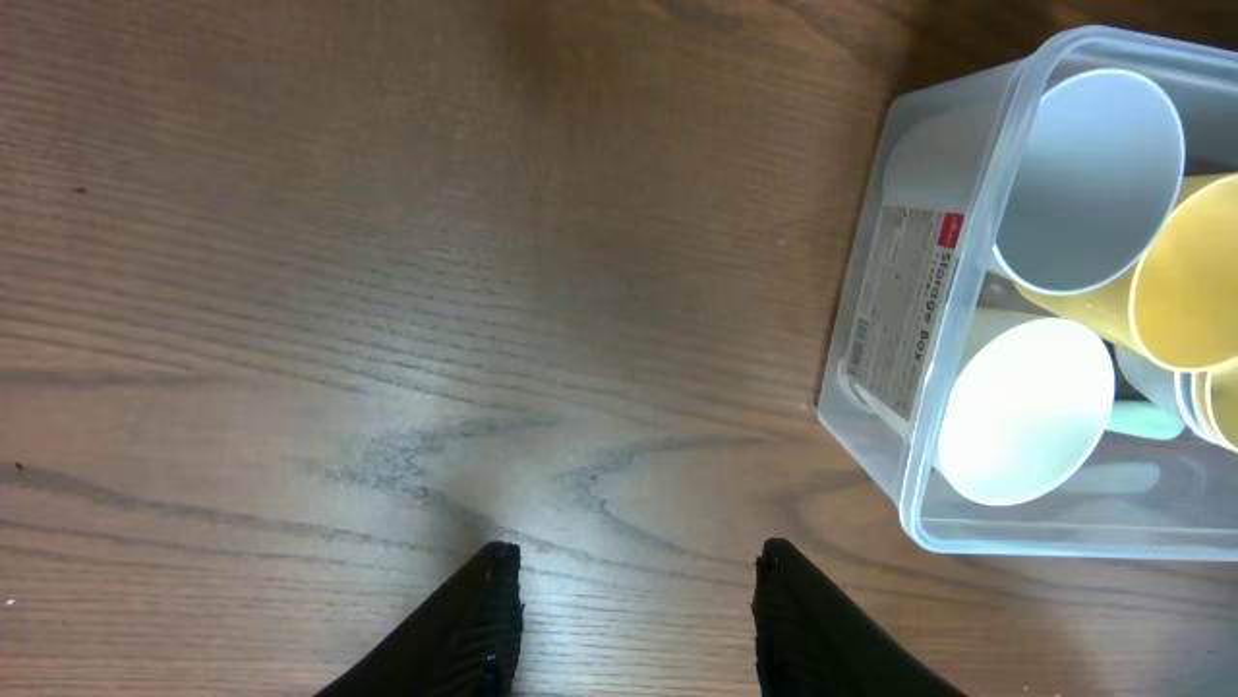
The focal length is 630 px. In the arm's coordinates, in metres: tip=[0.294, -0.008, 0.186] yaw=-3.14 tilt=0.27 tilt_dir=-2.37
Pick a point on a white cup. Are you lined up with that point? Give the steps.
White cup: pixel (1030, 407)
Going straight down, the gripper lands at: (537, 309)
Offset right in the picture ≈ 0.182 m
Offset up in the picture ≈ -0.026 m
Picture right, in the arm's axes = (cos(yaw), sin(yaw)) = (cos(-3.14), sin(-3.14)) = (-1.000, -0.002)
Picture up, in the arm's axes = (-sin(yaw), cos(yaw)) = (0.002, -1.000)
Move = offset right × picture right + offset up × picture up = 0.182 × (-1.000, -0.002) + (-0.026) × (0.002, -1.000) = (-0.182, 0.026) m
Target = tip + move = (0.294, -0.008) + (-0.182, 0.026) = (0.112, 0.018) m
Length of the move = √((-0.182)² + 0.026²) = 0.184 m
Lined up (within 0.02 m)? 0.184 ≥ 0.02, so no
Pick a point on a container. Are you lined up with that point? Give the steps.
Container: pixel (1146, 504)
Going straight down, the gripper lands at: (537, 309)
Offset right in the picture ≈ 0.373 m
Offset up in the picture ≈ -0.134 m
Picture right, in the arm's axes = (cos(yaw), sin(yaw)) = (cos(-3.14), sin(-3.14)) = (-1.000, -0.002)
Picture up, in the arm's axes = (-sin(yaw), cos(yaw)) = (0.002, -1.000)
Move = offset right × picture right + offset up × picture up = 0.373 × (-1.000, -0.002) + (-0.134) × (0.002, -1.000) = (-0.373, 0.133) m
Target = tip + move = (0.294, -0.008) + (-0.373, 0.133) = (-0.079, 0.125) m
Length of the move = √((-0.373)² + 0.133²) = 0.396 m
Lined up (within 0.02 m)? 0.396 ≥ 0.02, so no
